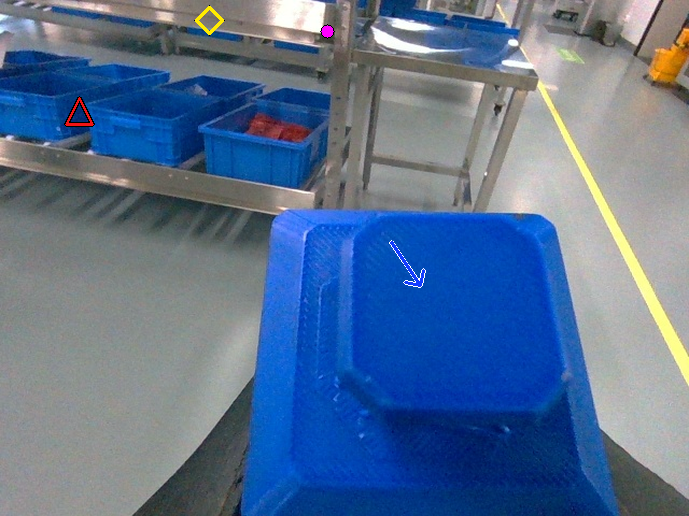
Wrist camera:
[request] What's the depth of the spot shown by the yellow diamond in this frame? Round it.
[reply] approximately 1.1 meters
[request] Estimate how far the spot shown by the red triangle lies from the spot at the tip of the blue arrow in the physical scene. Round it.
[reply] approximately 2.0 meters
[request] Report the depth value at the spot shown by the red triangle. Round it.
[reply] approximately 1.6 meters
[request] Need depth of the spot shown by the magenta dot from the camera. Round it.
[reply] approximately 1.2 meters
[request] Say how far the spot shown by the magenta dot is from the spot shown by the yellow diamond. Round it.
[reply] approximately 0.3 meters
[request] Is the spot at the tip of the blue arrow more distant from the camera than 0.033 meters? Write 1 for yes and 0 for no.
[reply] 1
